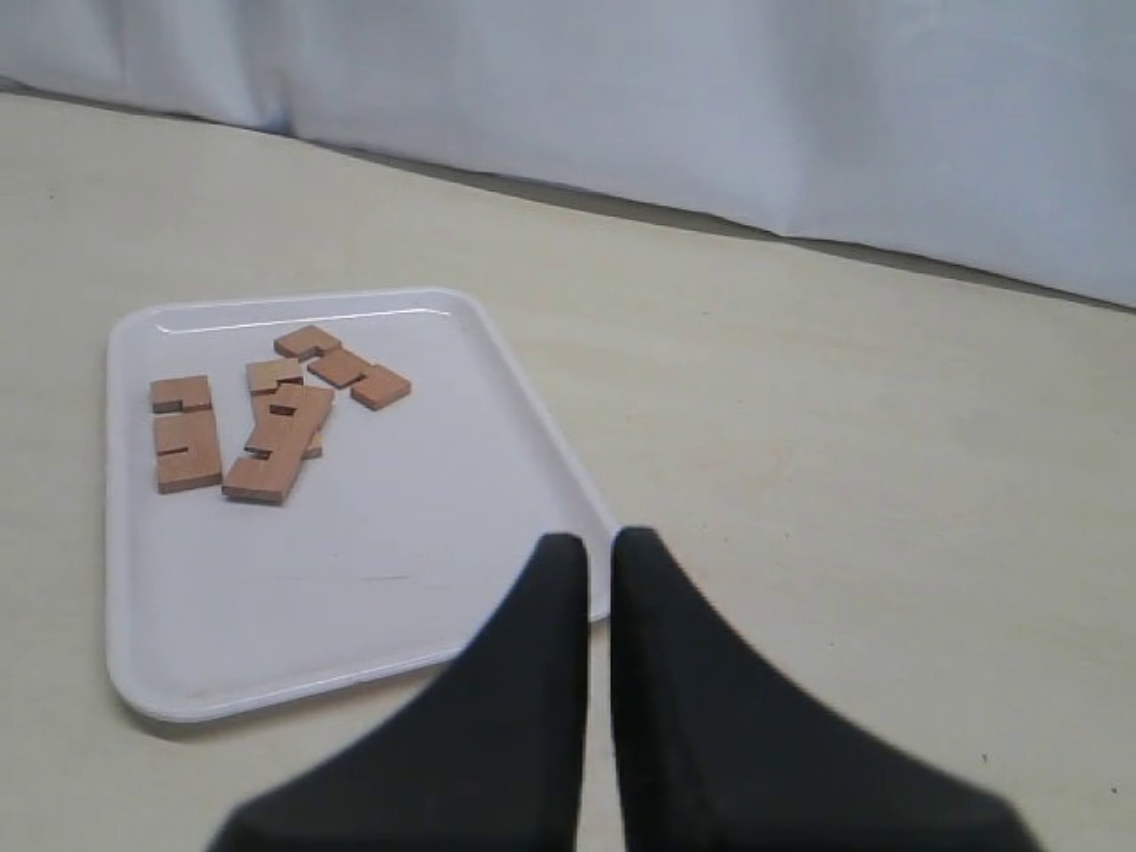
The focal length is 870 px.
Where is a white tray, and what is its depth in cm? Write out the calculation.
Position in the image: (242, 607)
Edges: (106, 518), (591, 485)
Size in pixels = √((591 − 106)² + (518 − 485)²) = 486 px
Real size ≈ 20.0 cm
Distance from the camera = focal length × real size ÷ size in pixels = 870 × 20.0 ÷ 486 = 35.8 cm
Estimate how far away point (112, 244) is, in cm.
53.6
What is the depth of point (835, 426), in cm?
48.2
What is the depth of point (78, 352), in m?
0.444
